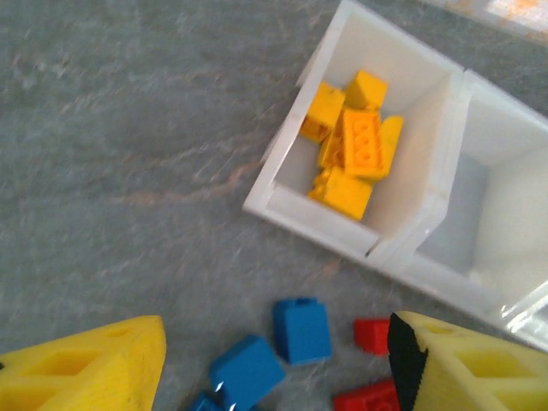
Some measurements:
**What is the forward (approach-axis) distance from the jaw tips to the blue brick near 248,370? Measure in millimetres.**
That'd be 83 mm.

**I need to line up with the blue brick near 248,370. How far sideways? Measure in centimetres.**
About 1.6 cm left, I think.

